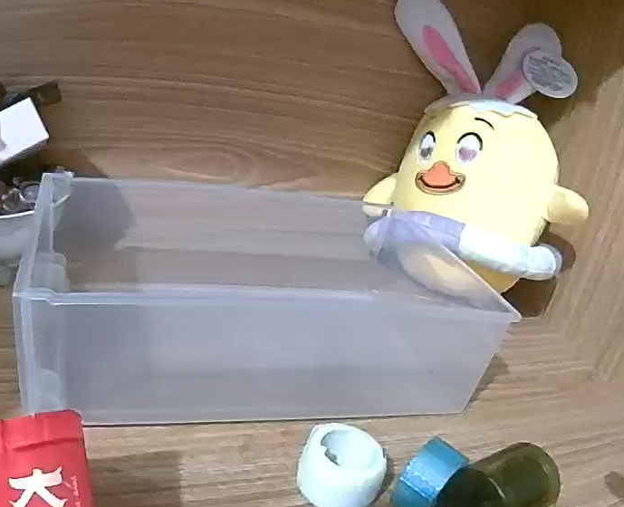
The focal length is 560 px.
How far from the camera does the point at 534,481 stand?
0.223 m

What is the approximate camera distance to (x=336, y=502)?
8.87 inches

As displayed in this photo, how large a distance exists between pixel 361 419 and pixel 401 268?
0.472 feet

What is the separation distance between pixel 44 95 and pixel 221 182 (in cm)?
17.5

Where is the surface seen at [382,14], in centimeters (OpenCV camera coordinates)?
(6.9, -22.3, 48.1)

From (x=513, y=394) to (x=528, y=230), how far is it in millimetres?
137

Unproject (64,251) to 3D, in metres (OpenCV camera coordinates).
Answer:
(-0.164, -0.007, 0.349)

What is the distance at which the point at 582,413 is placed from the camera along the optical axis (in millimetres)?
366

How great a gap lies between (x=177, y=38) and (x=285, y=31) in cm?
9.1

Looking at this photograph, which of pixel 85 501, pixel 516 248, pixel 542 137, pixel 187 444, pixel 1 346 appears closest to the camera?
pixel 85 501

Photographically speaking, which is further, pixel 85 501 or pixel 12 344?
pixel 12 344

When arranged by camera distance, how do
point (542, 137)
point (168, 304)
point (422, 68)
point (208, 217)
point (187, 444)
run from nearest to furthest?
point (168, 304)
point (187, 444)
point (208, 217)
point (542, 137)
point (422, 68)

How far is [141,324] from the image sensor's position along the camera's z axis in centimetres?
22.1

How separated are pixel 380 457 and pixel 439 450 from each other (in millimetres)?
27

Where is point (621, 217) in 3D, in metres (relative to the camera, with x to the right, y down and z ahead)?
(0.267, -0.044, 0.430)

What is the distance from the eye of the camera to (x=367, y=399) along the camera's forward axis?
0.293m

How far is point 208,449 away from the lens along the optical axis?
0.249 meters

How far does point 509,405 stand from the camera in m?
0.351

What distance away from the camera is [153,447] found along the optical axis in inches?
9.45

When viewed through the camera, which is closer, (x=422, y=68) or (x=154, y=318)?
(x=154, y=318)

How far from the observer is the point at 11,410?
23.7 centimetres

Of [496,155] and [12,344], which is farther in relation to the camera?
[496,155]

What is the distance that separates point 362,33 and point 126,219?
0.277 metres
